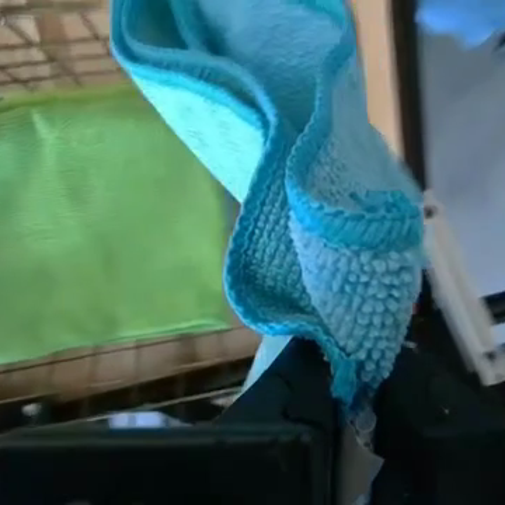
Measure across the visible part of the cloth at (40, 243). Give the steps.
Actual size ≈ 16.4 cm
Edge pixels: (29, 94), (49, 353)
Size in the image = √((49 - 29)² + (353 - 94)²) = 260 px
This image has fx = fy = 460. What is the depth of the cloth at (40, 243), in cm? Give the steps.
Depth = focal length · actual size / size in the image = 460 · 16.4 / 260 = 29.0 cm
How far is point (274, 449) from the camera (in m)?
0.034
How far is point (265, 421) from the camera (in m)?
0.059
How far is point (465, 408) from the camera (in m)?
0.062
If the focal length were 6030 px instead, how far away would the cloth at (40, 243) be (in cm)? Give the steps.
Depth = focal length · actual size / size in the image = 6030 · 16.4 / 260 = 380.4 cm
